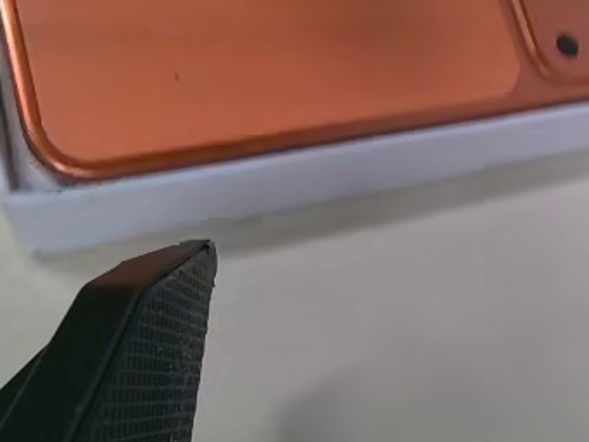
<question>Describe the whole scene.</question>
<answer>A shiny copper-orange panel with rounded corners sits in a white, box-like frame along the top of the view, on a plain pale surface. A black, ridged gripper finger reaches in from the lower left. Part of a second copper-orange section with a dark round spot is visible at the upper right.</answer>
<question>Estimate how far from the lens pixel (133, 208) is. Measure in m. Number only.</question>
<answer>0.147</answer>
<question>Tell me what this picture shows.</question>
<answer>It shows a close-up of a copper-orange panel in a white surround on a pale surface, with a black gripper finger at the lower left.</answer>
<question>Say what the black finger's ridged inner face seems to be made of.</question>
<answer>It seems to be made of rubber or a similar soft plastic.</answer>
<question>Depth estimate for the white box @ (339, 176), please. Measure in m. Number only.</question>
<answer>0.163</answer>
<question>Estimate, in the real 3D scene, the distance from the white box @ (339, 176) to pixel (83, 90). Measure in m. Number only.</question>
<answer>0.059</answer>
